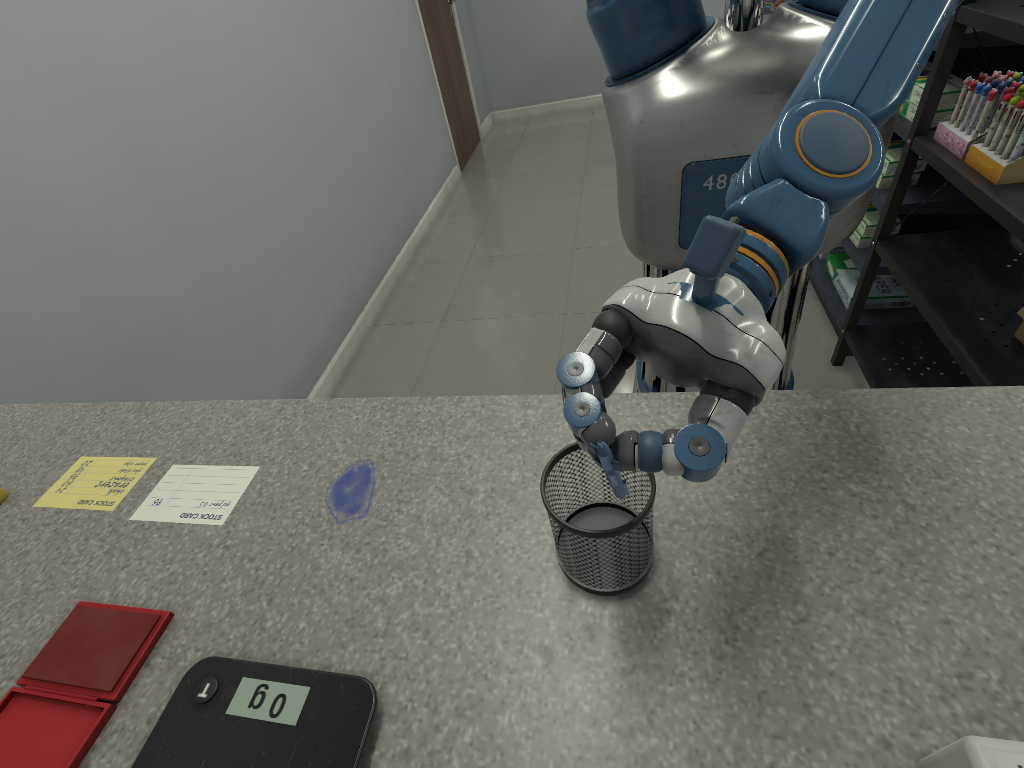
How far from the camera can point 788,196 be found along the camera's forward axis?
284 millimetres

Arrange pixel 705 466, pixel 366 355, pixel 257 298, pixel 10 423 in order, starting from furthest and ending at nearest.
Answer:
pixel 366 355 → pixel 257 298 → pixel 10 423 → pixel 705 466

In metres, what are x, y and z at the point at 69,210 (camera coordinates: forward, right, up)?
(1.146, -1.050, 0.412)

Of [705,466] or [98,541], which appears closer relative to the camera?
[705,466]

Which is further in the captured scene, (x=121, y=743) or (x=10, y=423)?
(x=10, y=423)

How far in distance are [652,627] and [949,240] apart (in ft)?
5.111

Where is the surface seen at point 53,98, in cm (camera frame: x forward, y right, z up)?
(111.9, -106.3, 66.2)

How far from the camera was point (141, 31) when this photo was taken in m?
1.327

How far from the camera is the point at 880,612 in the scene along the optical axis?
0.341 meters

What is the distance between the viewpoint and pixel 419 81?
3109 millimetres

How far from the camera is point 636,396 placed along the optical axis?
0.532 meters

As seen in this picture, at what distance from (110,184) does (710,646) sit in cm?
163.0

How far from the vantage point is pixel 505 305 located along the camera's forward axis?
7.760 feet

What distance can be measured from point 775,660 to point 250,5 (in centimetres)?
234.7

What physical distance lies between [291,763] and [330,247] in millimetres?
2115

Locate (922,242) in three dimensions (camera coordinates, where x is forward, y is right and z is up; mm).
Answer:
(1332, 1133, 391)

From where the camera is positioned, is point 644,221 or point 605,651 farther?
point 644,221

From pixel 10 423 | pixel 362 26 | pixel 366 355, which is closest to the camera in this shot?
pixel 10 423

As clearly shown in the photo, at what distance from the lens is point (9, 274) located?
3.386ft

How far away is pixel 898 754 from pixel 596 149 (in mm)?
3969

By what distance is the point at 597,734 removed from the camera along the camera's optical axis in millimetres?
320

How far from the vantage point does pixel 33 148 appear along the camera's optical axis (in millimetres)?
1079

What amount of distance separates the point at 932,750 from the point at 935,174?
175.9 cm
